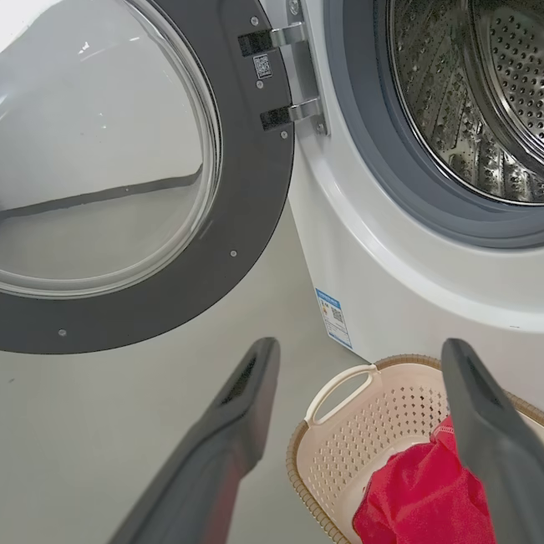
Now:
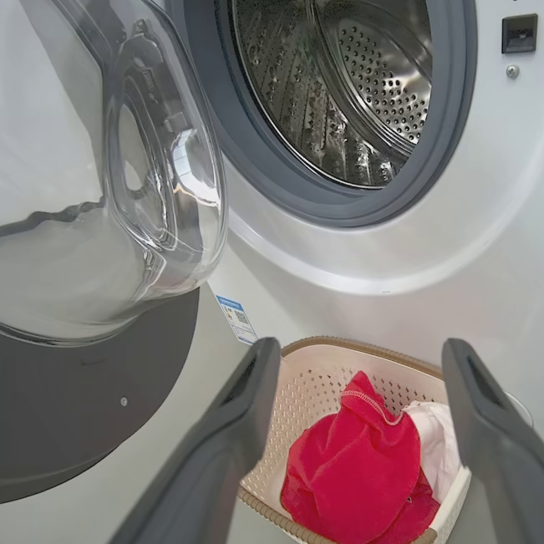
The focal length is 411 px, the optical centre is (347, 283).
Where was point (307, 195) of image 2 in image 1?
[438, 202]
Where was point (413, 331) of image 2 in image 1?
[536, 376]
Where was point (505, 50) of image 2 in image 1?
out of view
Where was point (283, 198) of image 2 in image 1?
[411, 202]
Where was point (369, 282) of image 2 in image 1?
[493, 311]
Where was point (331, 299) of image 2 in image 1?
[442, 319]
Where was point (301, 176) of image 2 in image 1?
[430, 178]
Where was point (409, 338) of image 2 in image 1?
[529, 382]
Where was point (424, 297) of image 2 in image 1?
out of view
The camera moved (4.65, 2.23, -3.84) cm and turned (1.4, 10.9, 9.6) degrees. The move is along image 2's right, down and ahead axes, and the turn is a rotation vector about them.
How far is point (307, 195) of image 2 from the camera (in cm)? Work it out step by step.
Match in image 1: (438, 202)
Lens distortion: small
With the camera's turn undone = (438, 202) rotated by (-1.4, -10.9, -9.6) degrees = (345, 207)
Disparity in x = 345 - 307 = 38 px
Pixels from centre = 345 - 347 = -2 px
Depth = (focal length * move right - pixels from centre * move ahead) / disparity = (411 * 4.65 - (-2) * (-3.84)) / 38 = (1911.15 - 7.68) / 38 = 1903.47 / 38 = 50.1 cm
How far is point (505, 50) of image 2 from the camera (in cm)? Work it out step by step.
Match in image 1: out of view, so can't triangulate
Depth ~ 28.0 cm
